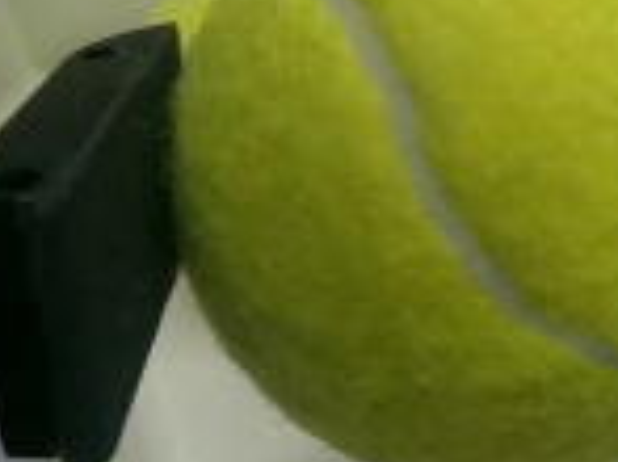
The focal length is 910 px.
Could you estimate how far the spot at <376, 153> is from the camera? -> 80 mm
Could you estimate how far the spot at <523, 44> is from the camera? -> 75 mm
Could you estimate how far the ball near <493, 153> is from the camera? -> 76 mm
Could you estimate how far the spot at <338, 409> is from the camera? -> 93 mm
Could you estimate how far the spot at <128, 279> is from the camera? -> 94 mm
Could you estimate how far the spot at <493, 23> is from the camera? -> 76 mm
